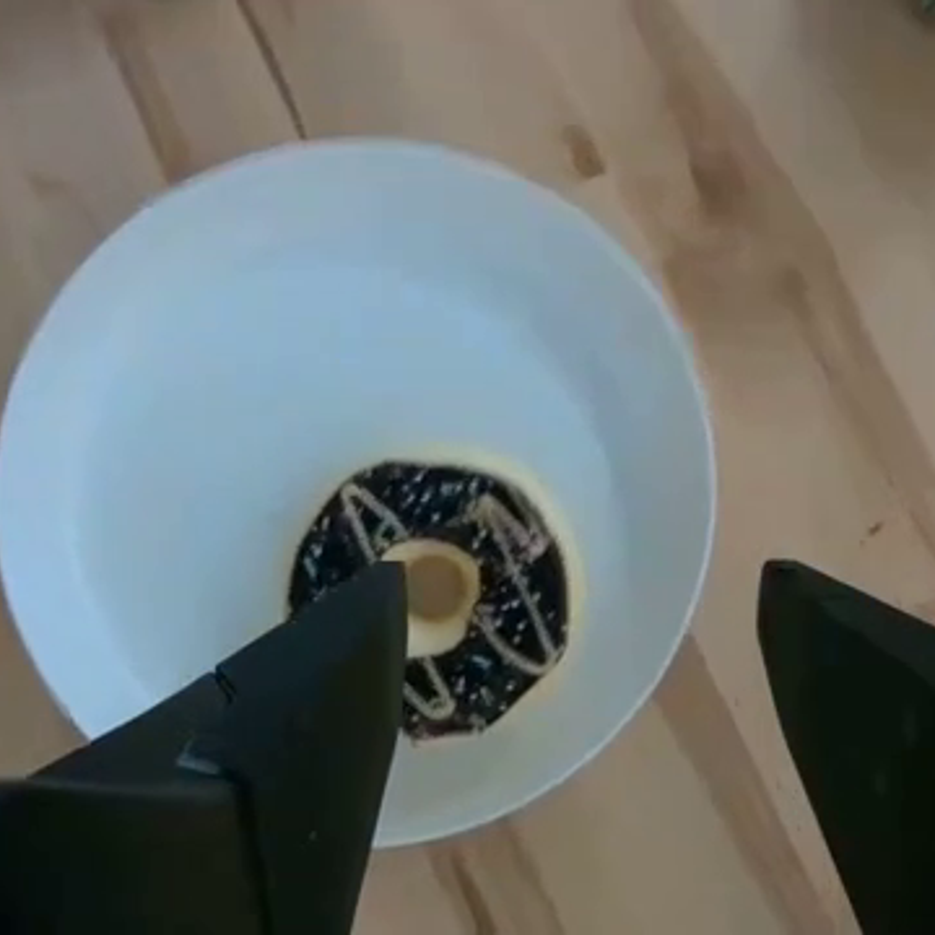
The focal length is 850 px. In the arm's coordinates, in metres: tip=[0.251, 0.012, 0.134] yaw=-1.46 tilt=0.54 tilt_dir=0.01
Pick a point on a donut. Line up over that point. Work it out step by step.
Donut: pixel (442, 518)
Where the gripper would land: (537, 611)
Gap right in the image: about -0.025 m
Gap up in the image: about 0.024 m
Image right, in the arm's axes = (cos(yaw), sin(yaw)) = (cos(-1.46), sin(-1.46)) = (0.111, -0.994)
Image up, in the arm's axes = (-sin(yaw), cos(yaw)) = (0.994, 0.111)
Move = gap right * image right + gap up * image up = -0.025 * (0.111, -0.994) + 0.024 * (0.994, 0.111) = (0.021, 0.028) m
Target = tip + move = (0.251, 0.012) + (0.021, 0.028) = (0.272, 0.040) m
Length of the move = sqrt(0.021^2 + 0.028^2) = 0.035 m
Lined up already (within 0.02 m)? 0.035 >= 0.02, so no
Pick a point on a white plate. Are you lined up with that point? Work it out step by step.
White plate: pixel (357, 307)
Where the gripper would land: (537, 611)
Gap right in the image: about -0.052 m
Gap up in the image: about 0.090 m
Image right, in the arm's axes = (cos(yaw), sin(yaw)) = (cos(-1.46), sin(-1.46)) = (0.111, -0.994)
Image up, in the arm's axes = (-sin(yaw), cos(yaw)) = (0.994, 0.111)
Move = gap right * image right + gap up * image up = -0.052 * (0.111, -0.994) + 0.090 * (0.994, 0.111) = (0.084, 0.062) m
Target = tip + move = (0.251, 0.012) + (0.084, 0.062) = (0.335, 0.074) m
Length of the move = sqrt(0.084^2 + 0.062^2) = 0.104 m
Lined up (within 0.02 m)? 0.104 >= 0.02, so no
